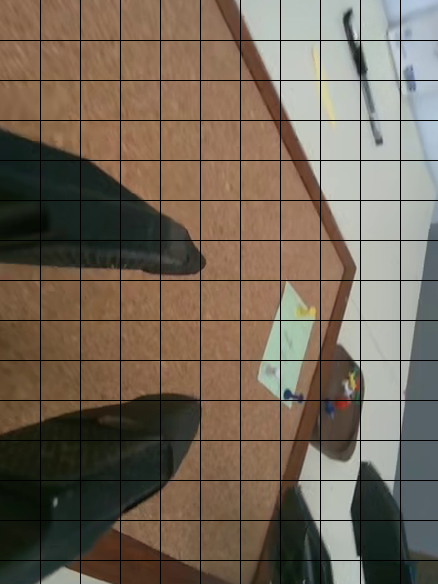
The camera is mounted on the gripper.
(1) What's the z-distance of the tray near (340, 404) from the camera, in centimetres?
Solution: About 36.9 centimetres from the camera.
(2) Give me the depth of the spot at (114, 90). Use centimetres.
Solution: It's 18.5 centimetres away.
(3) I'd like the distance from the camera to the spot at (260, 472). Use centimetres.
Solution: The spot at (260, 472) sits about 26.5 centimetres away.
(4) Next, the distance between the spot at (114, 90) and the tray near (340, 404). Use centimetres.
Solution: My estimate is 29.8 centimetres.
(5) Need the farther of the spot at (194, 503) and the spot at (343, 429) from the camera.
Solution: The spot at (343, 429) is the more distant one.
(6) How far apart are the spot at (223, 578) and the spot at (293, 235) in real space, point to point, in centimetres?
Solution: Best guess: 22.0 centimetres.
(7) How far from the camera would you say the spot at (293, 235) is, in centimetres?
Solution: 31.3 centimetres, roughly.
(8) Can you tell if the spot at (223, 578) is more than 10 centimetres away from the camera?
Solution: yes
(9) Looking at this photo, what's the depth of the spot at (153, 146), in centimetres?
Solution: 20.2 centimetres from the camera.
